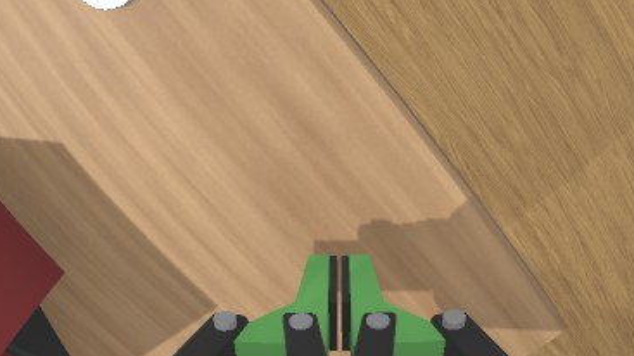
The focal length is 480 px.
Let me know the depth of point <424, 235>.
around 0.138 m
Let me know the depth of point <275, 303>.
around 0.149 m
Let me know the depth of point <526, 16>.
around 0.885 m
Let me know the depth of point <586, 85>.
around 0.934 m
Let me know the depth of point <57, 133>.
around 0.129 m
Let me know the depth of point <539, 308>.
around 0.149 m
